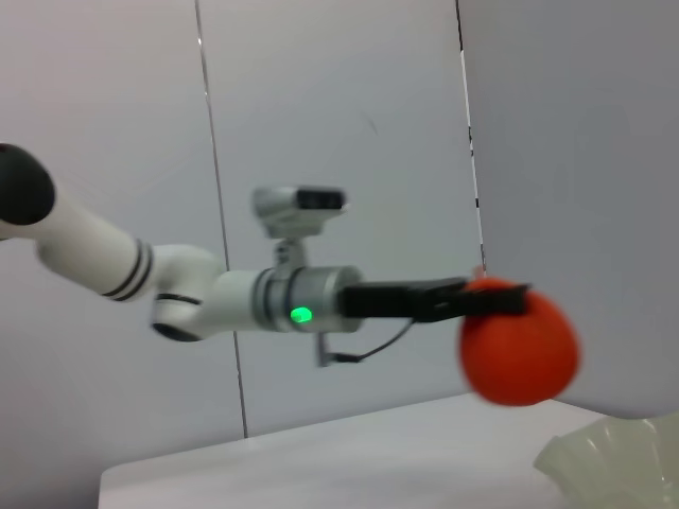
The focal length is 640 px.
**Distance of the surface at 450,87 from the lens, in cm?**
101.4 centimeters.

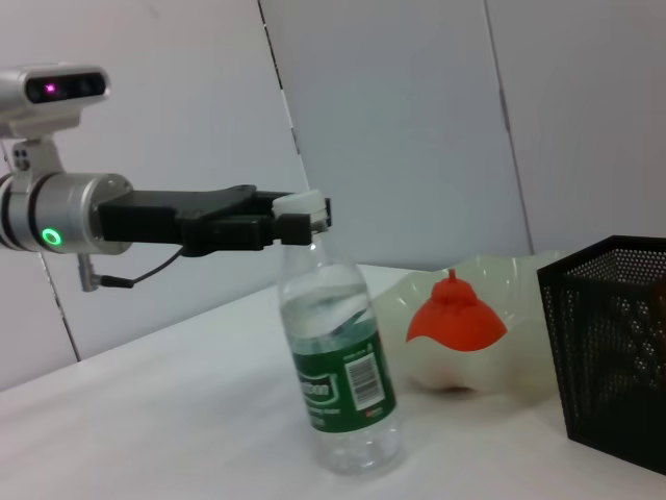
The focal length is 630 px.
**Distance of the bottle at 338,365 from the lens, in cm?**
38.5 centimeters.

